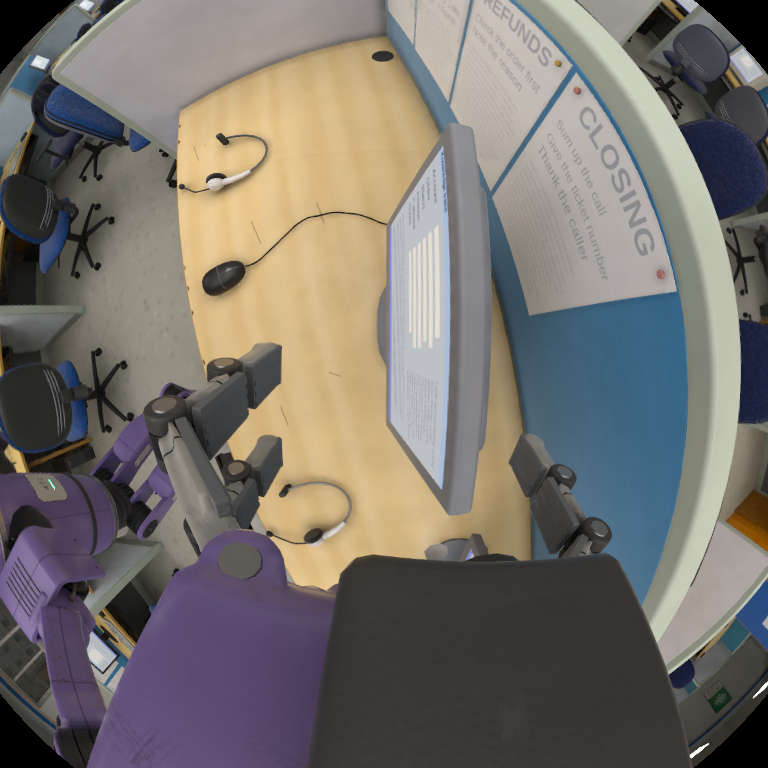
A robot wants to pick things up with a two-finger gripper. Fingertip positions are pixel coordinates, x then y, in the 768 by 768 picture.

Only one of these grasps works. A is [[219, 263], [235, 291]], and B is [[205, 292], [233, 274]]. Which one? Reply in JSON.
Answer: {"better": "A", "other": "finger_hits_object"}

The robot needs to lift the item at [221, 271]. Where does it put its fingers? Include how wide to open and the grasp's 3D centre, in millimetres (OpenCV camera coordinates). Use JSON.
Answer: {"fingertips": [[223, 260], [234, 293]], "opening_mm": 85, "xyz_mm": [-333, -231, 551]}

